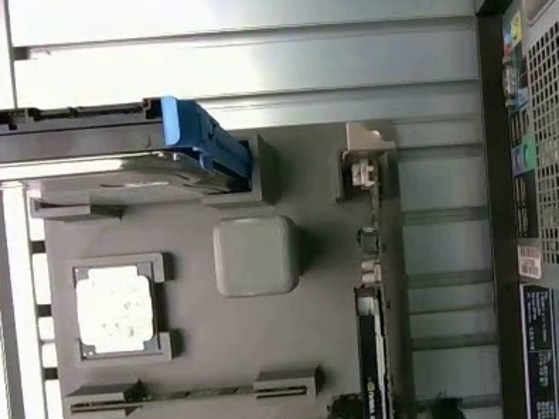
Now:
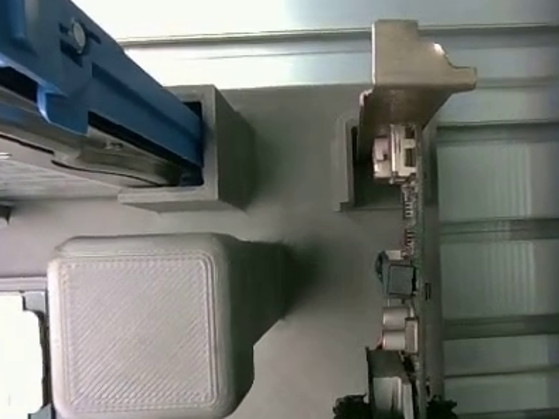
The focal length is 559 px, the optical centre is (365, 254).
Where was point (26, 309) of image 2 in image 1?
[139, 274]
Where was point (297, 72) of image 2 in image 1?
[305, 116]
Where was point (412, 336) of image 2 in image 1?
[377, 273]
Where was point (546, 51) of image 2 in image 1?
[468, 97]
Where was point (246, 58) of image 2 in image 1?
[272, 108]
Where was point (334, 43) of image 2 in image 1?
[329, 96]
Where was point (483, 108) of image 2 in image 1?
[427, 135]
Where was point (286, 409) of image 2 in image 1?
[304, 336]
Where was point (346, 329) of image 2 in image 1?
[342, 282]
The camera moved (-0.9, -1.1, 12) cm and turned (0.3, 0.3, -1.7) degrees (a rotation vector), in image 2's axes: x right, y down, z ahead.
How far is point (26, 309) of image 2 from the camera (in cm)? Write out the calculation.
Same point in image 1: (139, 274)
Lens distortion: small
With the camera's turn undone = (139, 274) rotated by (-0.3, -0.3, 1.7) degrees = (135, 270)
Parallax in x = 135 − 26 = 109 px
Pixels from centre = 135 − 365 = -230 px
Depth = (focal length × move right − pixels from centre × move ahead) ÷ parallax = (559 × (-0.9) − (-230) × 12) ÷ 109 = (-503.1 − (-2760)) ÷ 109 = 2256.9 ÷ 109 = 20.7 cm
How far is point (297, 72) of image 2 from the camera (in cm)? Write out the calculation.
Same point in image 1: (305, 116)
Lens distortion: small
With the camera's turn undone = (305, 116) rotated by (-0.3, -0.3, 1.7) degrees = (306, 117)
Parallax in y = 117 − 72 = 45 px
Pixels from centre = 117 − 254 = -137 px
Depth = (focal length × move down − pixels from centre × move ahead) ÷ parallax = (559 × (-1.1) − (-137) × 12) ÷ 45 = (-614.9 − (-1644)) ÷ 45 = 1029.1 ÷ 45 = 22.9 cm
